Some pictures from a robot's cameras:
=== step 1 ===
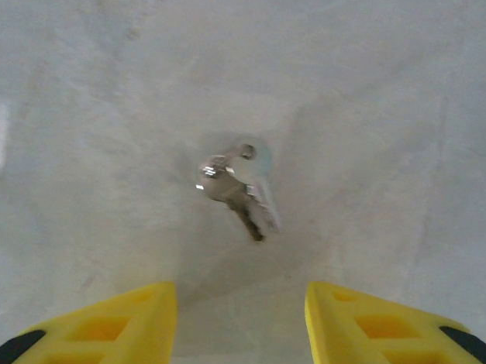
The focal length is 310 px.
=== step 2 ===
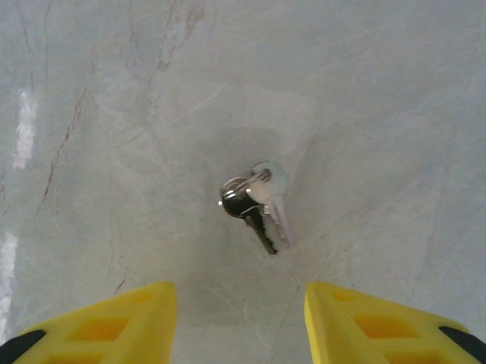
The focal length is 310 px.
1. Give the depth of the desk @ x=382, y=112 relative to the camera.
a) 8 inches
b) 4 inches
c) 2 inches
b) 4 inches
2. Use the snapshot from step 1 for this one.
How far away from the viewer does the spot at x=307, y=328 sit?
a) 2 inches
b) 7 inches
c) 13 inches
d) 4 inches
d) 4 inches
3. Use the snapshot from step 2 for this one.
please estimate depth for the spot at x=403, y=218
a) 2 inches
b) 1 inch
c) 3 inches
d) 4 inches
d) 4 inches
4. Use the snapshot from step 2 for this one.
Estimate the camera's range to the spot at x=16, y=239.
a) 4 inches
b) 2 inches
a) 4 inches
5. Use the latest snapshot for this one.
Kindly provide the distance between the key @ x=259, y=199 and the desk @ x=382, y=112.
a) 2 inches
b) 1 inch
a) 2 inches
